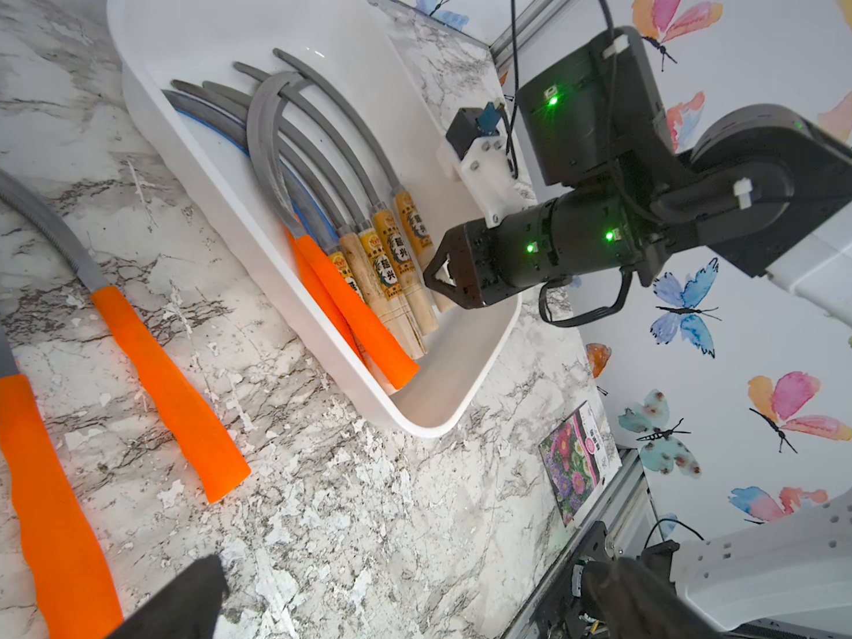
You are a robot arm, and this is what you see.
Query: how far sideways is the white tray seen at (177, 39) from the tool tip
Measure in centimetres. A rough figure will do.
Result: left 17 centimetres
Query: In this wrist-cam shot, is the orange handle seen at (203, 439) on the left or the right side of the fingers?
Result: left
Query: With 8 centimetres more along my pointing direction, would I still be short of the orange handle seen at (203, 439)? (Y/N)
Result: Y
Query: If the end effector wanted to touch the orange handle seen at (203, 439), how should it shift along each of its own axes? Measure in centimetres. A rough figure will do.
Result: left 13 centimetres / down 7 centimetres / forward 14 centimetres
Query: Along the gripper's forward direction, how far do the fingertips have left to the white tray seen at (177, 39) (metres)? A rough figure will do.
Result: 0.30 metres
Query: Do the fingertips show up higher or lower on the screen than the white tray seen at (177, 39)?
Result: lower
